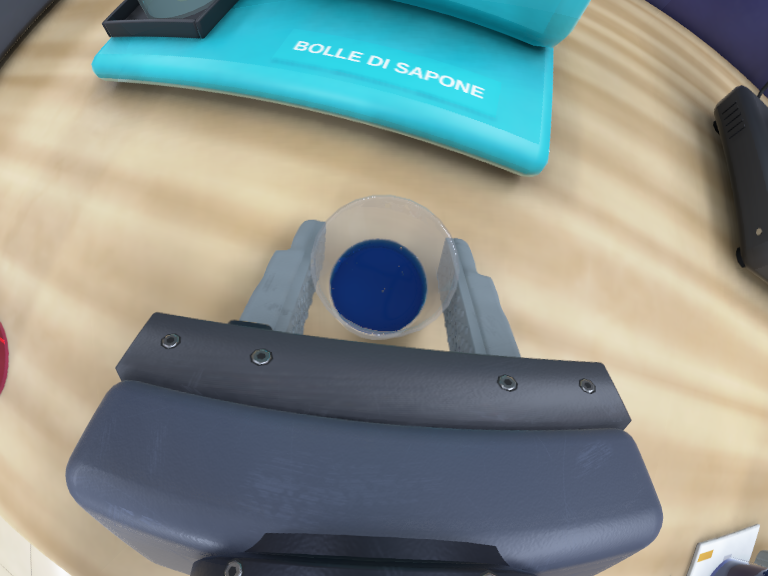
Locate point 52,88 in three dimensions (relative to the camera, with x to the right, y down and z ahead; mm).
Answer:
(-270, -163, 187)

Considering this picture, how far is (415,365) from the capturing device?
75mm

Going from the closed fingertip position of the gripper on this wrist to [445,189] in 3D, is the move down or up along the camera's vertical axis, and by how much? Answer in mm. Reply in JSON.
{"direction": "up", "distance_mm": 34}

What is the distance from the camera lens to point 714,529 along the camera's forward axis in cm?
15.2

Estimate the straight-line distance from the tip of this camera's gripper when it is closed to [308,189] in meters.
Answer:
0.053

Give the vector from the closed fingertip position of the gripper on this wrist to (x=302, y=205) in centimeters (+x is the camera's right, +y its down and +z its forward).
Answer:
(-4.0, -2.3, 1.5)

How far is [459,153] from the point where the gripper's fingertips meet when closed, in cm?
7.7

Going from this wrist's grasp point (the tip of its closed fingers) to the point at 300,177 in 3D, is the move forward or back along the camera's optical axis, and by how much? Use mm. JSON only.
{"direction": "forward", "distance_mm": 19}

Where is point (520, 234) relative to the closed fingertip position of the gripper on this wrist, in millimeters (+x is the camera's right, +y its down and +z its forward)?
(72, -11, 23)

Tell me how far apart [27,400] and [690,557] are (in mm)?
433

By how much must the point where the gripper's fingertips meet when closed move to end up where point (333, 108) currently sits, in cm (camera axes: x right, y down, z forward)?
(-2.5, -7.3, 1.0)

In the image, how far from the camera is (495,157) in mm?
173

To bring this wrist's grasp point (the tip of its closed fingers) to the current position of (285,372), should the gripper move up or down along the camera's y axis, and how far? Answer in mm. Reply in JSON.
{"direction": "down", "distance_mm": 33}

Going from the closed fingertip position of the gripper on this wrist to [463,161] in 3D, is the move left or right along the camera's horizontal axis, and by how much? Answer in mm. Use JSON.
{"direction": "right", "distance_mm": 44}

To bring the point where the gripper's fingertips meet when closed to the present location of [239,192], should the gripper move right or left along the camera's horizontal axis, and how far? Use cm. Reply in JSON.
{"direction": "left", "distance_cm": 7.4}

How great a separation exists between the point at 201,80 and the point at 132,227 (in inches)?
3.53

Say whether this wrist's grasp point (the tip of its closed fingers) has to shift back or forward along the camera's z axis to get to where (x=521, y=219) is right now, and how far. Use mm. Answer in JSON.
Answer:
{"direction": "forward", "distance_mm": 25}

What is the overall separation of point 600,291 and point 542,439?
154 mm

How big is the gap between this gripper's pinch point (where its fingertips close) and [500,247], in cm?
6.3

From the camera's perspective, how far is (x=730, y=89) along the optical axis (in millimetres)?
273
